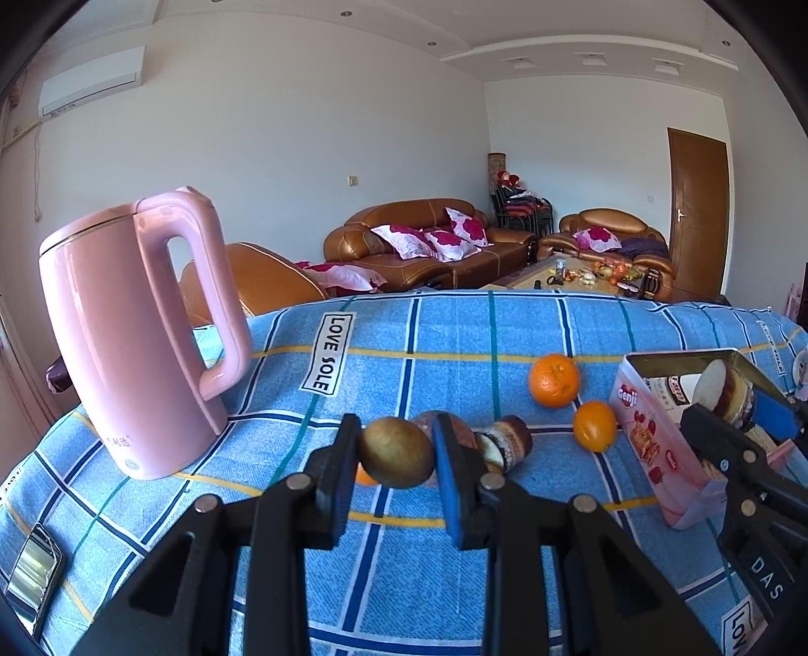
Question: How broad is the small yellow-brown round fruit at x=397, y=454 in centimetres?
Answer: 2.7

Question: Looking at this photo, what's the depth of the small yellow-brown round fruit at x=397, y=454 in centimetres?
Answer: 9.9

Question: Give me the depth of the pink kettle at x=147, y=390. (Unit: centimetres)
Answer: 17.7

